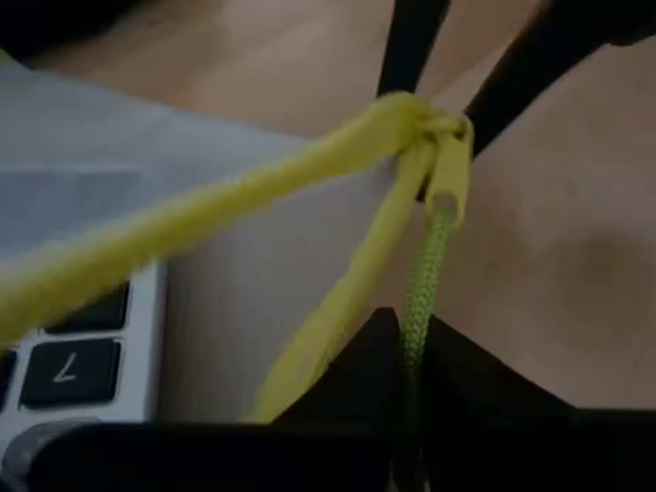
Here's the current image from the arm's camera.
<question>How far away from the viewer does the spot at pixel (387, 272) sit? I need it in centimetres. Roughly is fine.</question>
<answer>I'd say 15 centimetres.</answer>
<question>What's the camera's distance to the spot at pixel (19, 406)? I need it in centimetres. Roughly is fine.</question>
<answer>I'd estimate 11 centimetres.</answer>
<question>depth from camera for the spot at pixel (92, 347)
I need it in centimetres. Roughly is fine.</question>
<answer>12 centimetres.</answer>
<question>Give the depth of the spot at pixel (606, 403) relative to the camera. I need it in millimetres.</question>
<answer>Depth: 116 millimetres.</answer>
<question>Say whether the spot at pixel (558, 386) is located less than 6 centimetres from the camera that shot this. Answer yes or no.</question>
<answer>No</answer>
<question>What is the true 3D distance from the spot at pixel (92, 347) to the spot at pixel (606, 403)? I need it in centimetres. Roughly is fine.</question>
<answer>Just about 14 centimetres.</answer>
